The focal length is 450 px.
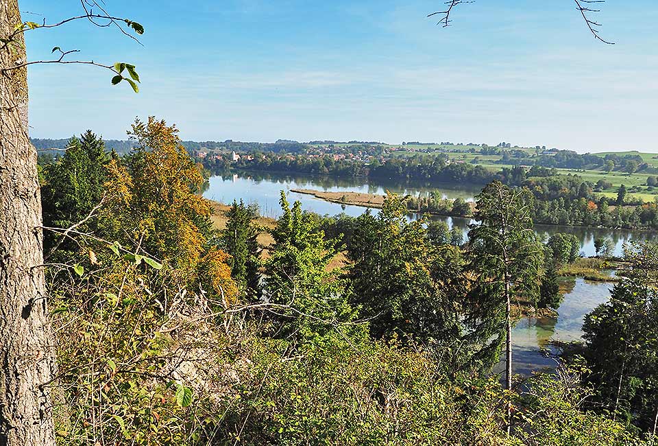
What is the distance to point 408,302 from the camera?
15289 mm

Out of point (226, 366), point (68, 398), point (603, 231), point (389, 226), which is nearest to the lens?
point (68, 398)

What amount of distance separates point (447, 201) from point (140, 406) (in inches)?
2654

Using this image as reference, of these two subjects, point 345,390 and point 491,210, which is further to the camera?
point 491,210

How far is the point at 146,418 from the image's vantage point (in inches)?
129

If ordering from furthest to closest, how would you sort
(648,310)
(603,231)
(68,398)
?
(603,231)
(648,310)
(68,398)

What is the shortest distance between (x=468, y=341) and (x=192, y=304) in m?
10.7

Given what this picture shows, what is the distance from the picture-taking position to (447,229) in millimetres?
45688

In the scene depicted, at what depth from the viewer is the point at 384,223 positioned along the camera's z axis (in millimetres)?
16859

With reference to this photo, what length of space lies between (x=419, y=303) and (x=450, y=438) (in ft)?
37.8

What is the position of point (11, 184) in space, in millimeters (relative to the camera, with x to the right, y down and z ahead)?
(-1241, -152, 1771)

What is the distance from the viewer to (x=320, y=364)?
16.0 ft

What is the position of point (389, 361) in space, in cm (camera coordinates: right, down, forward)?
(74, 169, 549)

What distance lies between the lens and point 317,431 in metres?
3.82

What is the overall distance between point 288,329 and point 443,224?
35981mm

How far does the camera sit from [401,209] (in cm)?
1708

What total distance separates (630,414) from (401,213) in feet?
30.0

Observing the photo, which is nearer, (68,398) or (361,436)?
(68,398)

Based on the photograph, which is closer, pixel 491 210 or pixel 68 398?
pixel 68 398

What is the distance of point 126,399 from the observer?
8.98ft

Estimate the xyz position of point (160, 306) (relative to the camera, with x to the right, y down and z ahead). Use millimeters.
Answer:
(-1152, 570, 3096)

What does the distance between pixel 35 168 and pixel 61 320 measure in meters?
2.04

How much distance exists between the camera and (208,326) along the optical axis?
12.9 ft
